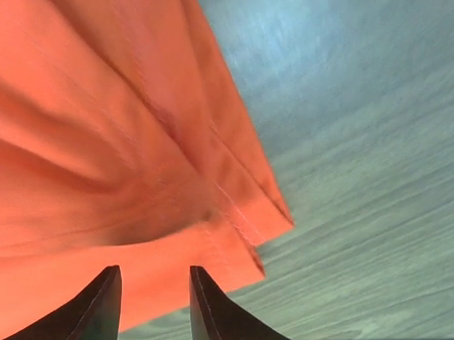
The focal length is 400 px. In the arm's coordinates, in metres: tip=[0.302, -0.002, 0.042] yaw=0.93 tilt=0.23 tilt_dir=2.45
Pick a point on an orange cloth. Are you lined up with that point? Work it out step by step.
Orange cloth: at (47, 131)
Where the gripper would land: (154, 237)
Offset right in the picture ~ -0.036 m
Offset up in the picture ~ 0.048 m
Picture right, in the arm's axes = (cos(yaw), sin(yaw)) = (cos(0.93), sin(0.93)) = (0.598, 0.802)
Picture up, in the arm's axes = (-sin(yaw), cos(yaw)) = (-0.802, 0.598)
Move = offset right * picture right + offset up * picture up = -0.036 * (0.598, 0.802) + 0.048 * (-0.802, 0.598) = (-0.060, 0.000) m
New position = tip + move = (0.302, -0.002) + (-0.060, 0.000) = (0.242, -0.002) m
Distance to move = sqrt((-0.060)**2 + 0.000**2) = 0.060 m
Lined up (within 0.02 m)? 0.060 >= 0.02, so no
